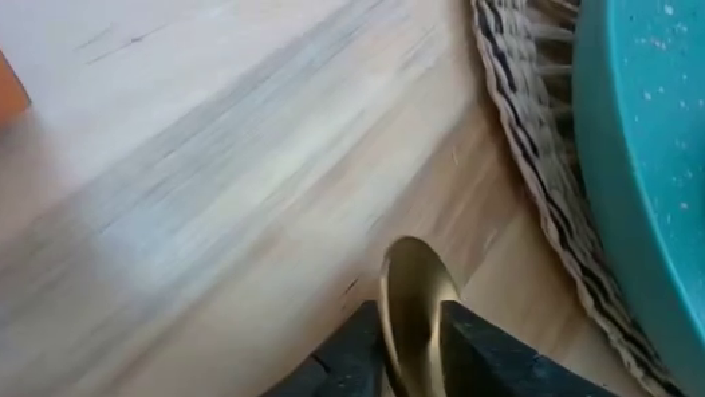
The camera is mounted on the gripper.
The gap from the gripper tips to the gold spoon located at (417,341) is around 1.4 centimetres.
